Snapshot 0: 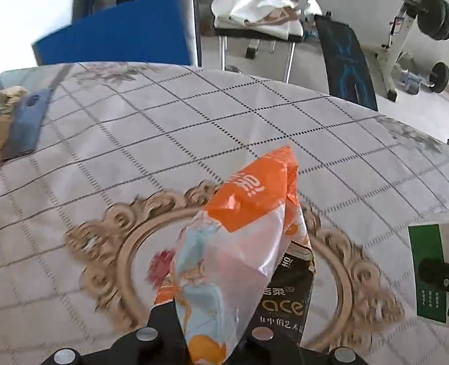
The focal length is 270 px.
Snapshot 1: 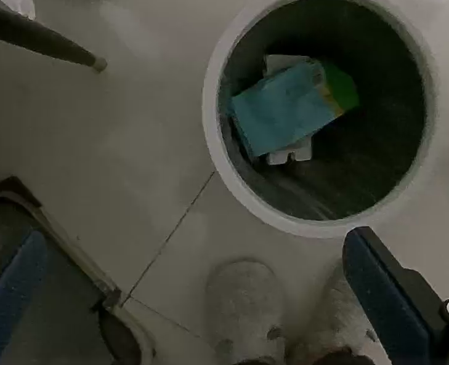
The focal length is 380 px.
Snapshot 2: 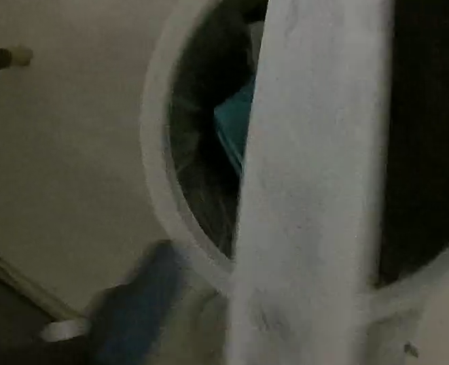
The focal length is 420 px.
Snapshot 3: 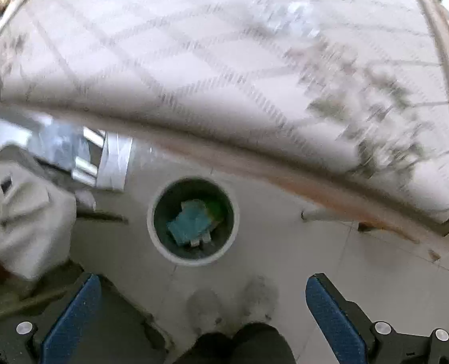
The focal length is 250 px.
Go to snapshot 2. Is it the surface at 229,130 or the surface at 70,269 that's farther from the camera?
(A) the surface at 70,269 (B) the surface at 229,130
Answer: (A) the surface at 70,269
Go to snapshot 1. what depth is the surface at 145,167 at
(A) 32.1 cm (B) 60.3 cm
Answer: (B) 60.3 cm
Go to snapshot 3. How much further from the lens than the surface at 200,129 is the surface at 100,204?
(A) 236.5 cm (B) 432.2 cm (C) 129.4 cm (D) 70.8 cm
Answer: (D) 70.8 cm
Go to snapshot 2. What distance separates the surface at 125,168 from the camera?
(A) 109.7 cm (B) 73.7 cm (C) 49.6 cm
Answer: (C) 49.6 cm
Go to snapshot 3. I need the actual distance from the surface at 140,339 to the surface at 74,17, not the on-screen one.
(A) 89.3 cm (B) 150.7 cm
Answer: (A) 89.3 cm
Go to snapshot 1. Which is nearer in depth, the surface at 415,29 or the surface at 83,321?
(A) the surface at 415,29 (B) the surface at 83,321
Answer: (A) the surface at 415,29
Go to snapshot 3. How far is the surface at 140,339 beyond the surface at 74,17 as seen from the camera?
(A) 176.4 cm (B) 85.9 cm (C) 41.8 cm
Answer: (C) 41.8 cm
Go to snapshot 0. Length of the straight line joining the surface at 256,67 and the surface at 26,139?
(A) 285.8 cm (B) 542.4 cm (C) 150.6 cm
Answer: (C) 150.6 cm
